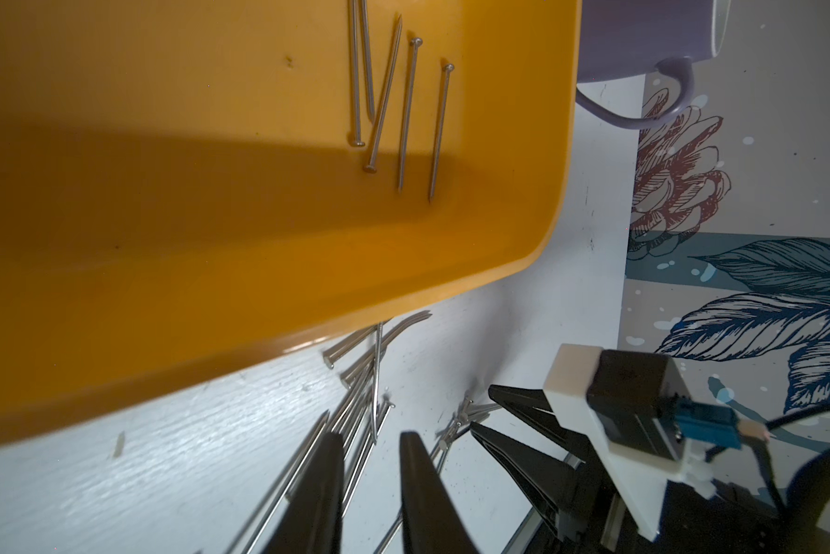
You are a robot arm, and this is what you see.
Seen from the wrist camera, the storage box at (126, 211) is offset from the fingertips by three inches to the left.
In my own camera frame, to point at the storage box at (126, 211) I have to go up.
